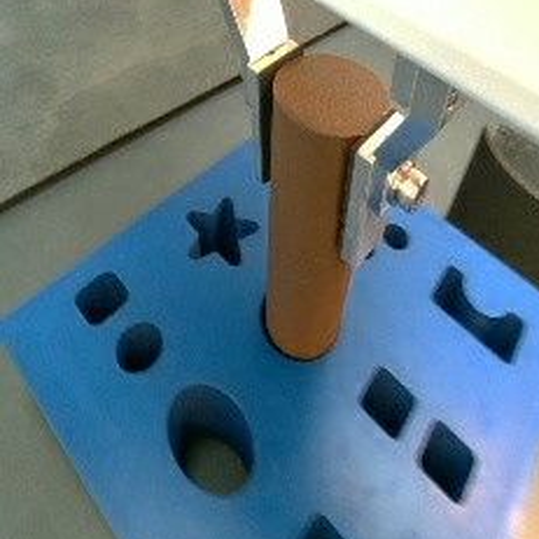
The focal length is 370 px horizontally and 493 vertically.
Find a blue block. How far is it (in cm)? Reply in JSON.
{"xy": [411, 444], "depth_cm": 17.0}
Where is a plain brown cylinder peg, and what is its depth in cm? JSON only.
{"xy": [325, 106], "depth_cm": 12.3}
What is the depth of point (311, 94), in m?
0.125
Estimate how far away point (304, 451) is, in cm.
16.4
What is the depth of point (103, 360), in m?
0.176
